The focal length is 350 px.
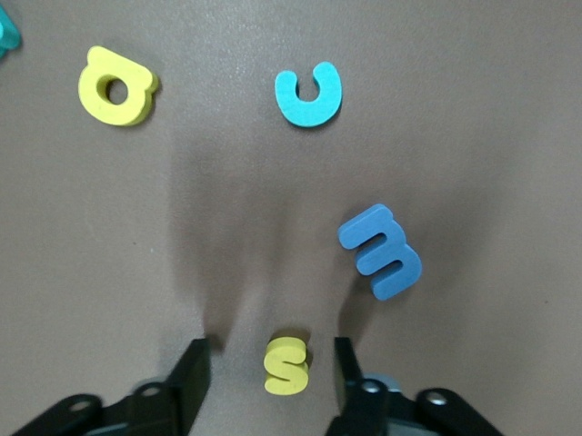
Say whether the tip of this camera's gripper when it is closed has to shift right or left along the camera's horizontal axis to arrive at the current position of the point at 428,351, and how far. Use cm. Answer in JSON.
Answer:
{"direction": "right", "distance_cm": 7.2}

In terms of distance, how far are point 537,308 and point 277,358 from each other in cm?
11.7

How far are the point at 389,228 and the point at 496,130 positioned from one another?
0.189ft

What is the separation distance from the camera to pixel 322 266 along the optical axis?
15.1 cm

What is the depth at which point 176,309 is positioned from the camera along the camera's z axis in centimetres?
15.5

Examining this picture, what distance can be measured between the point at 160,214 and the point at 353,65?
9.7cm

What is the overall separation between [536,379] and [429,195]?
0.337 feet

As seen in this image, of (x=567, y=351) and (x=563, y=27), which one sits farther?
(x=567, y=351)

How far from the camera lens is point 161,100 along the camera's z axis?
137 mm

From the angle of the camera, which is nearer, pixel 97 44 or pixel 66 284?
pixel 97 44

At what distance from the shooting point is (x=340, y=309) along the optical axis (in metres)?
0.155

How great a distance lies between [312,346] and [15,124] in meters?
0.154

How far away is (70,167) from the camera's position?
0.143m

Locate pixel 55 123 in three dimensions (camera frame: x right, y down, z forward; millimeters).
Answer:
(-95, -39, 139)

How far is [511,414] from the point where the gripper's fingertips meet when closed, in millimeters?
117

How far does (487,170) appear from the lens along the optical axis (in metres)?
0.142

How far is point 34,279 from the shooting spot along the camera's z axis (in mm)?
153

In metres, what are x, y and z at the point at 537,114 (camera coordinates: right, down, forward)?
(0.096, -0.042, 0.138)

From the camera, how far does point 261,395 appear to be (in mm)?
164

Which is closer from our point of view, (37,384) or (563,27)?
(563,27)

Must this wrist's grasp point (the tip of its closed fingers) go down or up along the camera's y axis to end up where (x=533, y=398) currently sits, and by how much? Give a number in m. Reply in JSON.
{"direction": "down", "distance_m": 0.021}

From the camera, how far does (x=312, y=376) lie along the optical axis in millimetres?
162

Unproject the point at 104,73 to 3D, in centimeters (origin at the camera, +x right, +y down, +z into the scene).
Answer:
(-7.0, -5.5, 12.9)

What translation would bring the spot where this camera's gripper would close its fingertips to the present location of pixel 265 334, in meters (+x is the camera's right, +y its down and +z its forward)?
(-0.003, -0.012, -0.006)

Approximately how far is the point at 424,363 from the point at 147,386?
118mm
